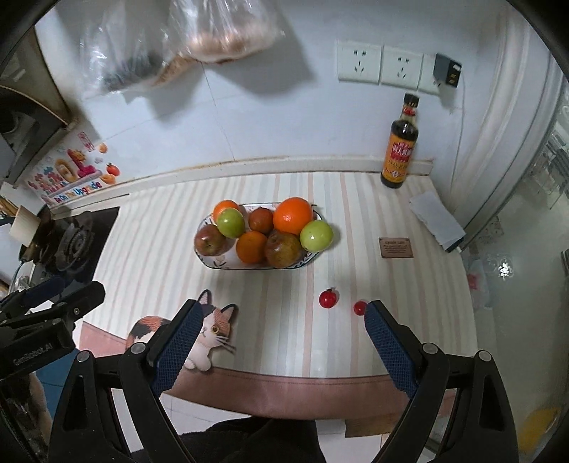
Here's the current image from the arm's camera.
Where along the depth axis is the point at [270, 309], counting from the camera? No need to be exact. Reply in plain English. The z-distance from the camera to the point at [270, 309] is 15 inches.
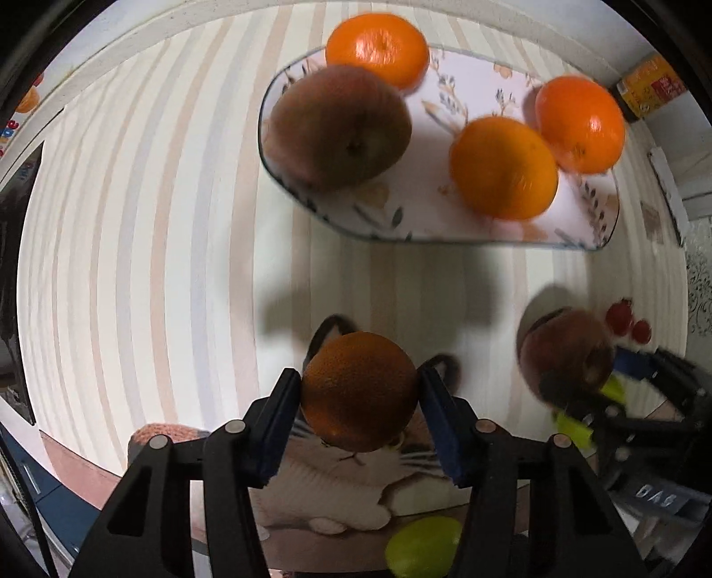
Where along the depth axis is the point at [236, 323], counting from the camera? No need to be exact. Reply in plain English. The z-distance from the camera to the point at [236, 323] is 6 inches.
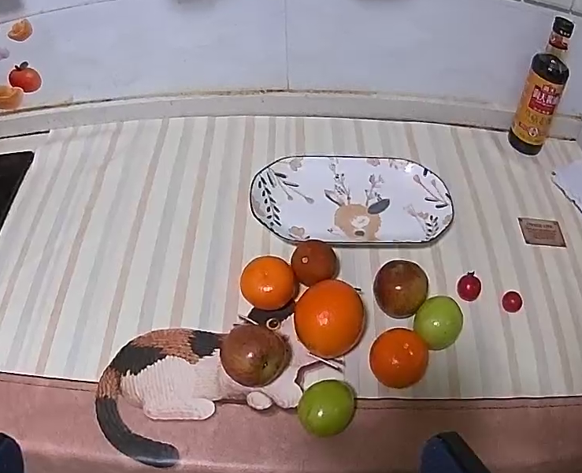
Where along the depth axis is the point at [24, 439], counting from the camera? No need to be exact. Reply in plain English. The z-distance from the camera to the point at [24, 439] is 17 inches.
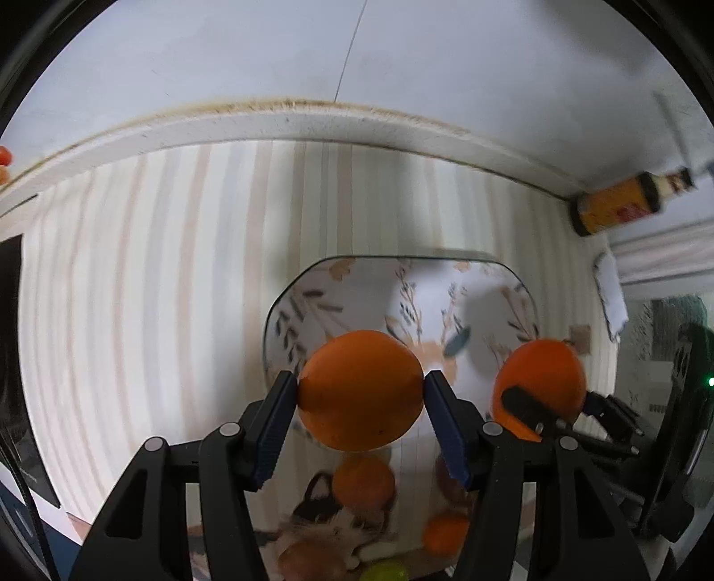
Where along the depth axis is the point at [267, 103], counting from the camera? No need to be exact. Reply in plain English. The z-distance from the camera to the point at [267, 103] is 7 inches.
